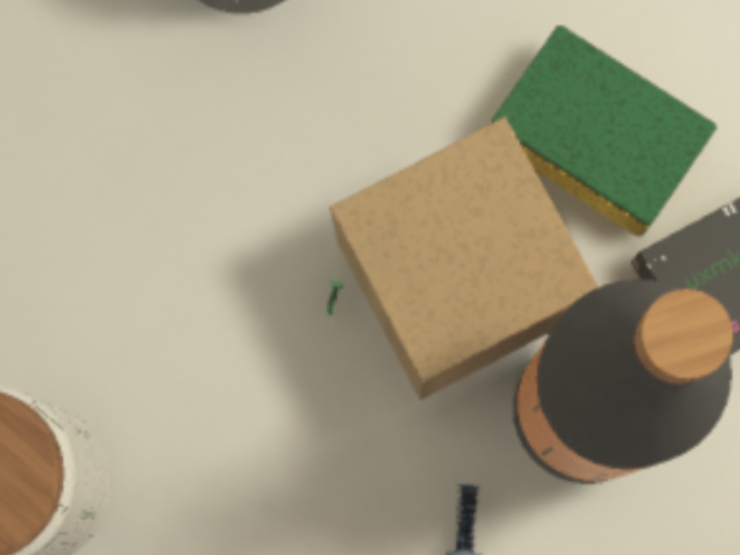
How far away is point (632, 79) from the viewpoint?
2.701 ft

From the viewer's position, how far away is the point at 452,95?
0.86 m

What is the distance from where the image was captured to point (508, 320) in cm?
74.6

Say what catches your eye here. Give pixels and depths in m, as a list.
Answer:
- sponge (604,130): 0.819 m

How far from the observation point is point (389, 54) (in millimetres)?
867

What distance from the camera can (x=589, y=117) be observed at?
820mm

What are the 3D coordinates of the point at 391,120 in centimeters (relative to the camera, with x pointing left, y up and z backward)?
(-1.1, 8.4, -86.0)

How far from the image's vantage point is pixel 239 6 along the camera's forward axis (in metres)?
0.85

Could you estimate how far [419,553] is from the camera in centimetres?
82.1

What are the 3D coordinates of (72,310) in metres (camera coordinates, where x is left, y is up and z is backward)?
(0.159, -0.017, -0.847)

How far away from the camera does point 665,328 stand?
53.6 centimetres
